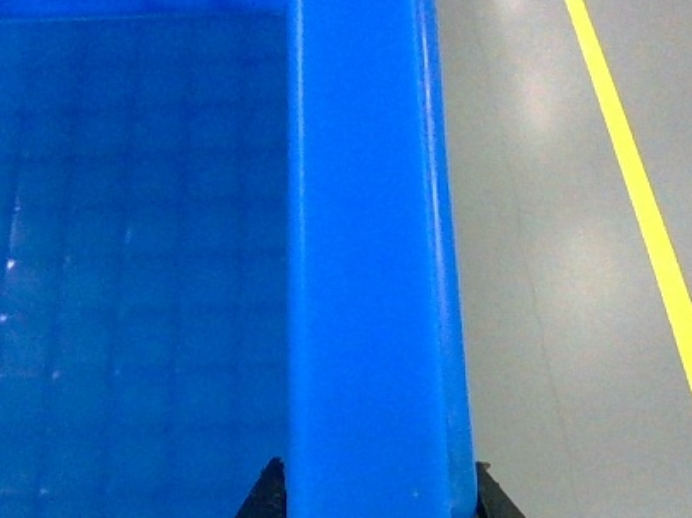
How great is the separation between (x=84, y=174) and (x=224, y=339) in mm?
86

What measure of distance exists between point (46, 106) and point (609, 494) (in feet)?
3.616

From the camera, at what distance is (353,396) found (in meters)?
0.068

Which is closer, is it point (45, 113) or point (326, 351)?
point (326, 351)

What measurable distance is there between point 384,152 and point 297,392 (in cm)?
2.8

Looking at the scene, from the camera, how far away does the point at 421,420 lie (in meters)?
0.068

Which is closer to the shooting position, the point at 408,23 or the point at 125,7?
the point at 408,23

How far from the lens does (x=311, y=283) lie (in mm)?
71

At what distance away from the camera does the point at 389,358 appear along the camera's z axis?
0.228 feet

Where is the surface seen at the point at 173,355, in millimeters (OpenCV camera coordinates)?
(-58, 33, 226)

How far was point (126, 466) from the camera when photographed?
8.34 inches

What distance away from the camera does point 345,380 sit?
0.225 feet

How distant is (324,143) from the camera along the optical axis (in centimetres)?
7.7

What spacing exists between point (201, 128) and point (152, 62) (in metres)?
0.036

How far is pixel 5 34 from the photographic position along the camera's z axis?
0.271 metres

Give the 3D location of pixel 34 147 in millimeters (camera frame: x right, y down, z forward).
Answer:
(-119, -43, 258)

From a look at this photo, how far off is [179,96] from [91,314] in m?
0.091

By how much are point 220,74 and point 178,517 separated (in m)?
0.164

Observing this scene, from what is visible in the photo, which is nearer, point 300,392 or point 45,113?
point 300,392

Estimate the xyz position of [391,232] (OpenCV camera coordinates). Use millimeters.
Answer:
(5, -3, 74)

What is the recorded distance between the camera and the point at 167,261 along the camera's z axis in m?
0.240
